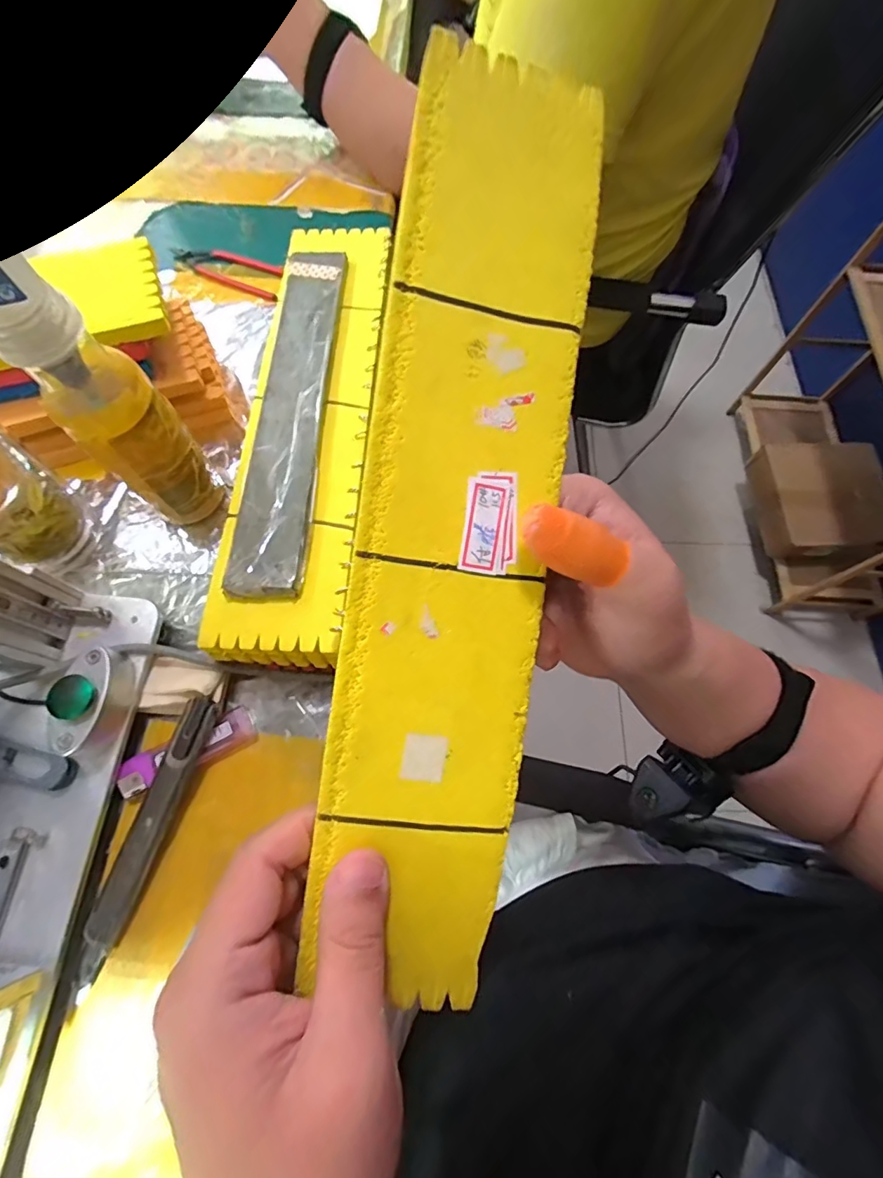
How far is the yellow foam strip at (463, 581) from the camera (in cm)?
18.2
